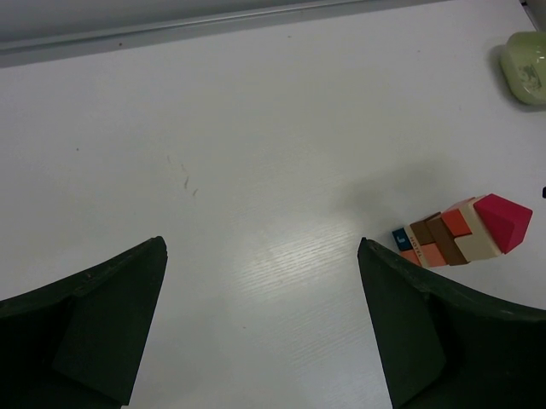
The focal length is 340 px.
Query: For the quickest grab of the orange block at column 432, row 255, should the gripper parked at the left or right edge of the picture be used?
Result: right
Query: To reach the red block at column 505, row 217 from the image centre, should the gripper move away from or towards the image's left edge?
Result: away from
